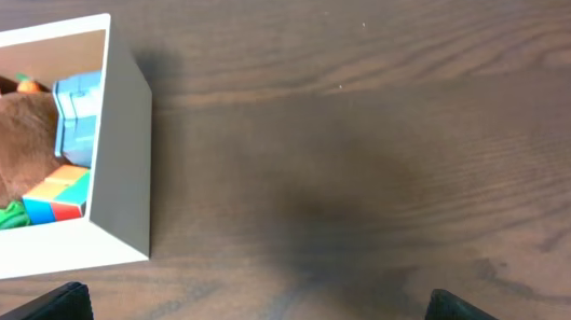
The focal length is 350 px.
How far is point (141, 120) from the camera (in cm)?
33.3
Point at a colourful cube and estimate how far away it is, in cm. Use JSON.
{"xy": [55, 199], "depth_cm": 25.2}
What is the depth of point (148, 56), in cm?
40.6
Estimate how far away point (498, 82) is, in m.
0.343
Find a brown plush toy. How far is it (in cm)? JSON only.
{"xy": [12, 161], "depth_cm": 26.6}
